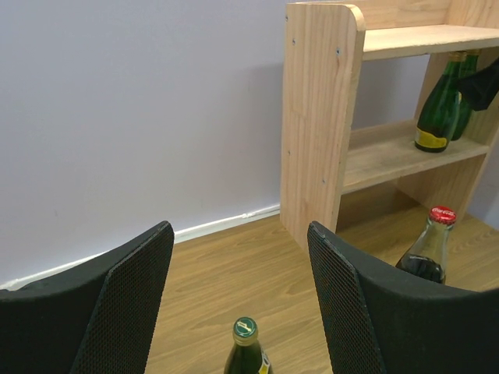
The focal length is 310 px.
Input: Which side of the fingers is the red cap at (x=440, y=214) on, and how far over (centimeters)? Round it. Use a full sentence.
Output: The TCP must translate sideways to align with the red cap at (x=440, y=214), by 22 cm to the right.
Input: What distance separates the red cap at (x=440, y=214) from the camera (centimeters)? Round it. Use a full sentence.
Output: The camera sees the red cap at (x=440, y=214) at a depth of 34 cm.
